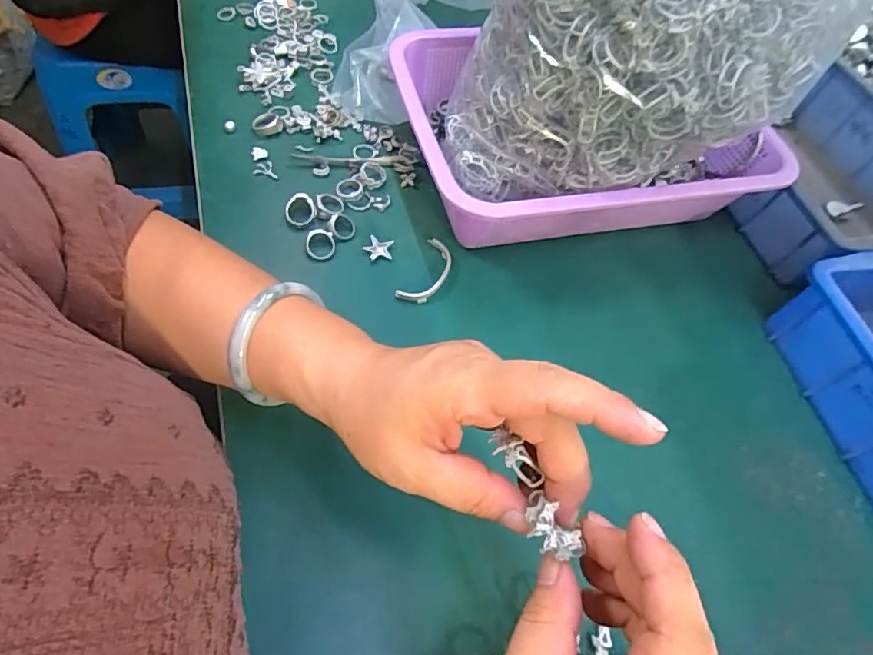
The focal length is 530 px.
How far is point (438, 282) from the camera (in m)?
0.42
